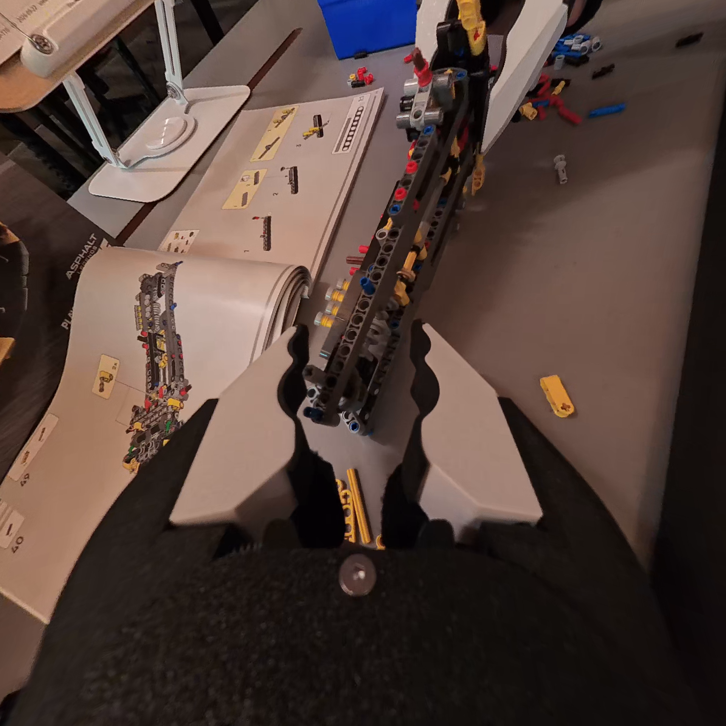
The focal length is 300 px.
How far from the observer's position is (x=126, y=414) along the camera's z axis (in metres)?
0.239

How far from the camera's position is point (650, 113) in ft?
0.781

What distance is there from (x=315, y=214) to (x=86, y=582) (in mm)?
288

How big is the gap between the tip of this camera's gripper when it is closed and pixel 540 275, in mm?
139

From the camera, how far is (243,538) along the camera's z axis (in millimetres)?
63

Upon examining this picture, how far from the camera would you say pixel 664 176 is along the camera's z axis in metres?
0.213

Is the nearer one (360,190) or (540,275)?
(540,275)

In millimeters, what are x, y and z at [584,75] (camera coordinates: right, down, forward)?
(199, -259, 274)

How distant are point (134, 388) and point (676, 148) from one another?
444mm

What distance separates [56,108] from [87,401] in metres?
1.913

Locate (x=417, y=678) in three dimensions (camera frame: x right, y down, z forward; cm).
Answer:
(0.7, 4.1, 4.0)

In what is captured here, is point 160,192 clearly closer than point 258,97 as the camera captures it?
Yes

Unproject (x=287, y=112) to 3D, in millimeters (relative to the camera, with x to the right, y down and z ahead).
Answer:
(-91, -302, 368)

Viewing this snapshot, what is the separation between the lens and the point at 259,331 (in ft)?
0.692

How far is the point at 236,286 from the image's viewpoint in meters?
0.223

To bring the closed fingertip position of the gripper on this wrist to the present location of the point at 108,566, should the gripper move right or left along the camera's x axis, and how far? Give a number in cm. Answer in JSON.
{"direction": "left", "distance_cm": 4.5}

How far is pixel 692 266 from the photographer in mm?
184

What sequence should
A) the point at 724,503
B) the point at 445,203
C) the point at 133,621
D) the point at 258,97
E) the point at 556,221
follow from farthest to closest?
the point at 258,97
the point at 556,221
the point at 445,203
the point at 724,503
the point at 133,621

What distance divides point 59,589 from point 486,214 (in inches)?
15.59

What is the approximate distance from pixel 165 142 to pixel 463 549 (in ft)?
1.790

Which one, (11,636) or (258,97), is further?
(258,97)

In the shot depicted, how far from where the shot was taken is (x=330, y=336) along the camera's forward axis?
0.149 m

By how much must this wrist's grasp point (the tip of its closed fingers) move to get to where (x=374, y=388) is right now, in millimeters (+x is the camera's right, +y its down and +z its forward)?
(7, 29, 22)

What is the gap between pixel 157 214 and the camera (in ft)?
1.156

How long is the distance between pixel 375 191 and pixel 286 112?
0.201m

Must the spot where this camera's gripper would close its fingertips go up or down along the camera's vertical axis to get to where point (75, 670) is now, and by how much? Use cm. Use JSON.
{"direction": "down", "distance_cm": 5.8}

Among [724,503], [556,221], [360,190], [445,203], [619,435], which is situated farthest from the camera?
[360,190]
